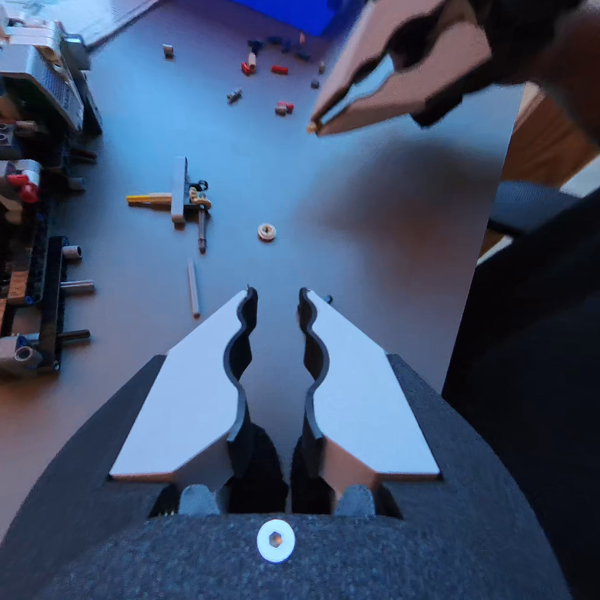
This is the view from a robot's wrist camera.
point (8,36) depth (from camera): 17.2 centimetres
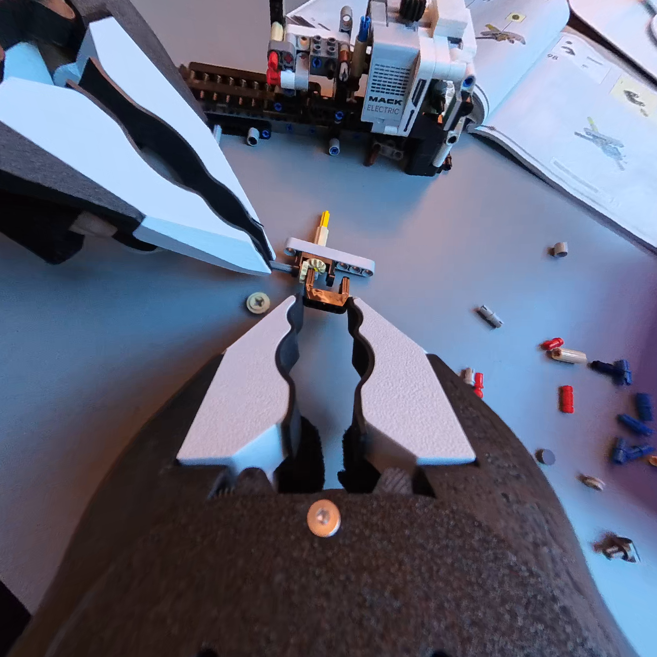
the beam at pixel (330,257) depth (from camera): 15.9 centimetres
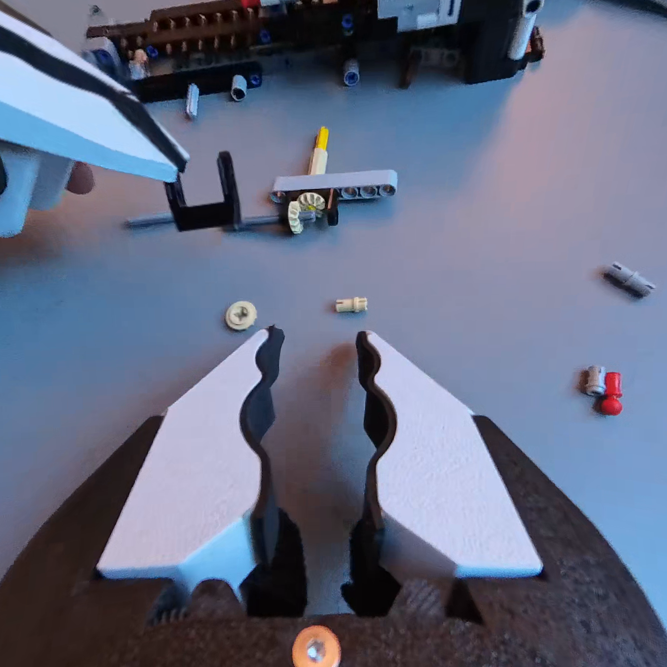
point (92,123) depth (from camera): 12.7 centimetres
